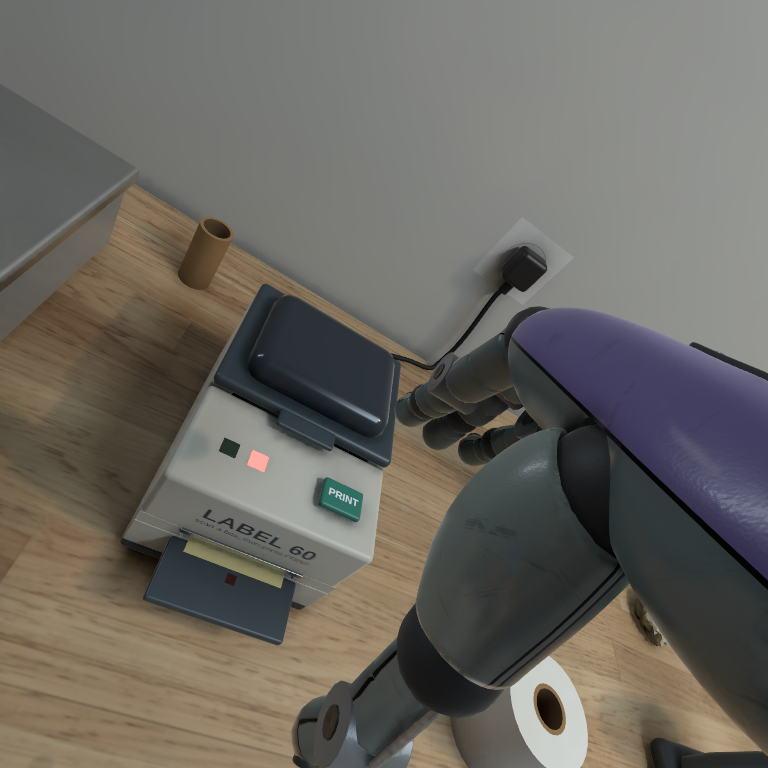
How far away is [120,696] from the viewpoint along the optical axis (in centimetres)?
27.0

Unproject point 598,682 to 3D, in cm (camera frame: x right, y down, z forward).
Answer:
(20.8, 28.9, 48.4)

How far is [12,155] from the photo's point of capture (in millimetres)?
312

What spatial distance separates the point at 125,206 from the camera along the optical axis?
498mm

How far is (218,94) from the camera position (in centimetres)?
47.4

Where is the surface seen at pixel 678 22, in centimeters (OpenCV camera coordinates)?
(24.0, -29.4, 40.7)

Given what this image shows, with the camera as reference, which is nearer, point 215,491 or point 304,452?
point 215,491

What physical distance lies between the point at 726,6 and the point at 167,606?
0.588 meters

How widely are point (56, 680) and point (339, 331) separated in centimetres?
25.8

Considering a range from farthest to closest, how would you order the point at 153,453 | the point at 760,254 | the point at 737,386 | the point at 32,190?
1. the point at 760,254
2. the point at 153,453
3. the point at 32,190
4. the point at 737,386

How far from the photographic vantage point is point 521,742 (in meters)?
0.325

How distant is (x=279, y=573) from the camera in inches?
12.51

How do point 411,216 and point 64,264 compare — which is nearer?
point 64,264

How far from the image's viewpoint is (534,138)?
0.474 metres

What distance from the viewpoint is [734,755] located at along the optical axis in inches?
16.92

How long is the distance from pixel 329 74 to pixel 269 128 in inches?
3.09

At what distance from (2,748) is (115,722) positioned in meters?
0.048

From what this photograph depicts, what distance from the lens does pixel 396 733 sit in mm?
103

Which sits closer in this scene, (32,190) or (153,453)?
(32,190)

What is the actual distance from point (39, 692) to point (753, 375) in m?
0.330

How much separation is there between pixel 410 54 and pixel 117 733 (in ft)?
1.736

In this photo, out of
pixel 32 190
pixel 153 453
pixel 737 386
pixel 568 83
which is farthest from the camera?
pixel 568 83

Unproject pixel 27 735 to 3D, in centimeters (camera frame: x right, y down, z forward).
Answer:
(-17.2, 17.0, 24.1)
